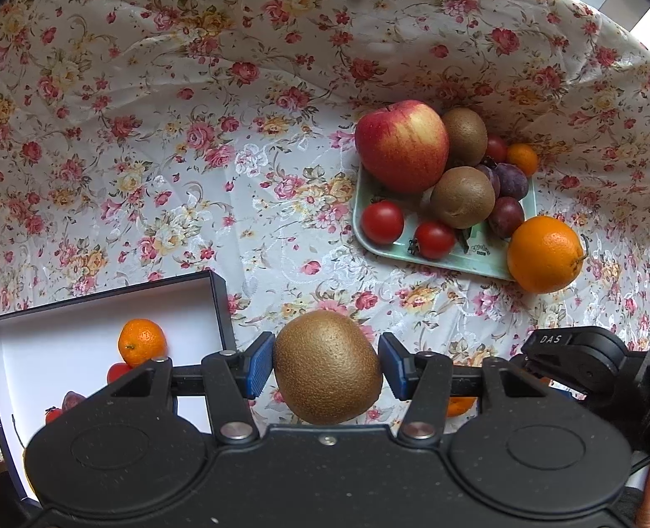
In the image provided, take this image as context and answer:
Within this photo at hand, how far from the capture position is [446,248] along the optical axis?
226 millimetres

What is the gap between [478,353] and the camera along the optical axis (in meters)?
0.23

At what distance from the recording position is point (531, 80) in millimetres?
187

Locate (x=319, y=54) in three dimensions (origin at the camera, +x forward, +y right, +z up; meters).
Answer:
(0.224, -0.005, 0.181)

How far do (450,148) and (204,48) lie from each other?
8.79 inches

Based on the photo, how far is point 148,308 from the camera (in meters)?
0.22

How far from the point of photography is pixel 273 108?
256mm

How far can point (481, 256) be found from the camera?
0.817 feet

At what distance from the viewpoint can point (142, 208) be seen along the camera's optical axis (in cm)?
24.7

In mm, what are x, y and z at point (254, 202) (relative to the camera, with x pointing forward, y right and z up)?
(250, -58, 51)

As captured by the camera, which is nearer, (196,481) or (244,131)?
(196,481)

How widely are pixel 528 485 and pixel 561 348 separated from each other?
0.458 feet

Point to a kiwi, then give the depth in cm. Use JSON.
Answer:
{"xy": [328, 367], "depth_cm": 11.8}

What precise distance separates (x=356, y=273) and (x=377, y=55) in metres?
0.18

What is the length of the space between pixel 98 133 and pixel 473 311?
373 mm

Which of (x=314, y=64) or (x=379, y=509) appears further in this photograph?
(x=314, y=64)

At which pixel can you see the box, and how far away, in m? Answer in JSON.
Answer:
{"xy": [220, 303], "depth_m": 0.196}

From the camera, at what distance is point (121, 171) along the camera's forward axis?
24.0 centimetres

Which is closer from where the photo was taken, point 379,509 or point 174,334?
point 379,509
